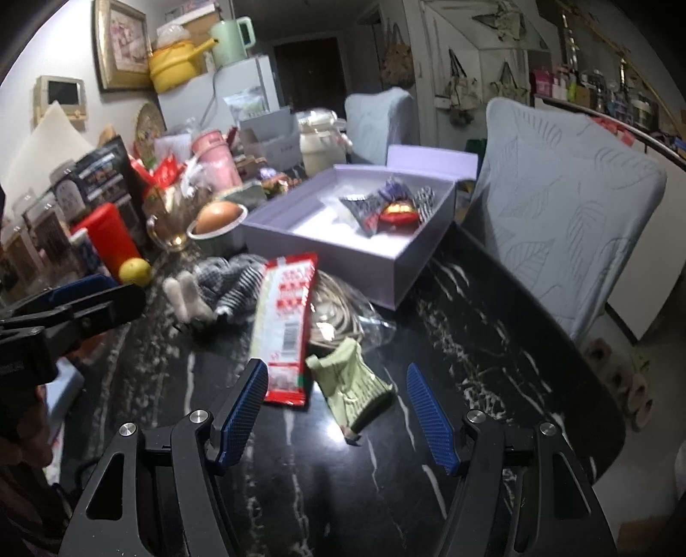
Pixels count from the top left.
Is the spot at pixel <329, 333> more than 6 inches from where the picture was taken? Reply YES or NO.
YES

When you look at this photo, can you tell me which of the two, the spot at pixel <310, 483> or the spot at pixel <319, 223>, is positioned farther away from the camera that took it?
the spot at pixel <319, 223>

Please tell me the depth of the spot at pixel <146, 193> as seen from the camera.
16.3 inches

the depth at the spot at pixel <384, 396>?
6.9 inches

